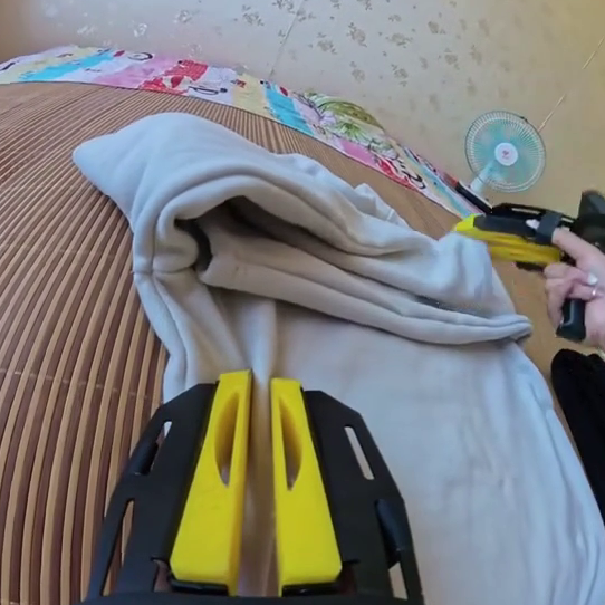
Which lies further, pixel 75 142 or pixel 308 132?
pixel 308 132

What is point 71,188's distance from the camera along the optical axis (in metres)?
0.288

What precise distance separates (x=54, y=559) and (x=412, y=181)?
1486 millimetres

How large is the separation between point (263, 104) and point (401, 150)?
3.186ft

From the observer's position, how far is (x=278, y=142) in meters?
0.759

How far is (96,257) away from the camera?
0.228m

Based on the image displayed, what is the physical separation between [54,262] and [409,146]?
2.202 meters

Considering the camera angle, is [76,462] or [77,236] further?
[77,236]

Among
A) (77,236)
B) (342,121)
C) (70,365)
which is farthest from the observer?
(342,121)

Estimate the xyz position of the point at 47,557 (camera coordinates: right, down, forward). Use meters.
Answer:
(-0.117, 0.108, 0.078)

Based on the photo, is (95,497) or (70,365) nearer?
(95,497)

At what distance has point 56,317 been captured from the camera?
17.3cm

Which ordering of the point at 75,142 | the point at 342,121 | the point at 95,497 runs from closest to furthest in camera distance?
the point at 95,497, the point at 75,142, the point at 342,121

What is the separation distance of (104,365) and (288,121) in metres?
1.114

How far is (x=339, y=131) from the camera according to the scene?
141.1 cm

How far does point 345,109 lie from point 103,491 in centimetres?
182.8

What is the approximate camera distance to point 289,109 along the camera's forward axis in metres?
1.232

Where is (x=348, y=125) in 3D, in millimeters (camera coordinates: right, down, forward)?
(235, -866, 1442)

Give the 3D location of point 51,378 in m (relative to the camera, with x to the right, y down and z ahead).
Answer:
(-0.146, 0.036, 0.143)

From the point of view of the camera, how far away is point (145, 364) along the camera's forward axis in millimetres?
181

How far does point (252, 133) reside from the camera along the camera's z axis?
73.4 cm

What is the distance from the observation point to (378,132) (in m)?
1.511

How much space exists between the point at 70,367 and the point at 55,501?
0.082 metres
